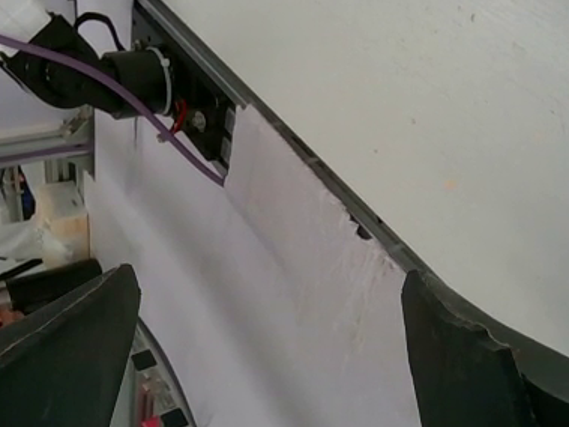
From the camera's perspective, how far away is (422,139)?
0.321m

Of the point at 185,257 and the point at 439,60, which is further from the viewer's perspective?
the point at 185,257

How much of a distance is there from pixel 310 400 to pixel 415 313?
394 millimetres

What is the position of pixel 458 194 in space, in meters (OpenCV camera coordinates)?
(0.092, -0.010, 0.308)

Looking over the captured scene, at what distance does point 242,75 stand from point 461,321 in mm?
393

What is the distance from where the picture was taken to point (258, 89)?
0.454 meters

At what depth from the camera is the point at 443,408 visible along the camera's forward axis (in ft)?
0.364

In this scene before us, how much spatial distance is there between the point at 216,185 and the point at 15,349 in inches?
18.93

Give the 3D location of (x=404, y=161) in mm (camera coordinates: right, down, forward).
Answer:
(69, -30, 336)

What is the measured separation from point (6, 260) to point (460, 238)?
96.4 centimetres

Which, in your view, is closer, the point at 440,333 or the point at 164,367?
the point at 440,333

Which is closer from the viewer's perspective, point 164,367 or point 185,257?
point 185,257

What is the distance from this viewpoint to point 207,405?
0.739 m

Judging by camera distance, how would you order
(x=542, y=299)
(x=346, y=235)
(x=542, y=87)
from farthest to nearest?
(x=346, y=235)
(x=542, y=299)
(x=542, y=87)

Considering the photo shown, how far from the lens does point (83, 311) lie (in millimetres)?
111

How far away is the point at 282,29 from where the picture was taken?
409 mm

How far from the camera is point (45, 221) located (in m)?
1.009

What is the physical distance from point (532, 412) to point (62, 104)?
19.73 inches

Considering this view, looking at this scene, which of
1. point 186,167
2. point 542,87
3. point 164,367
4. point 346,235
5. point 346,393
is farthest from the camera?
point 164,367

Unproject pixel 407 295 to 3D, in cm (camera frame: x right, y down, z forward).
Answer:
(3.1, 2.0, 14.6)

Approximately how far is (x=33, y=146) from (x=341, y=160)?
0.639 m

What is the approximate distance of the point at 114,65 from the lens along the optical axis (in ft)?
1.729

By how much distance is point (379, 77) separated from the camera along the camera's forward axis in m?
0.339
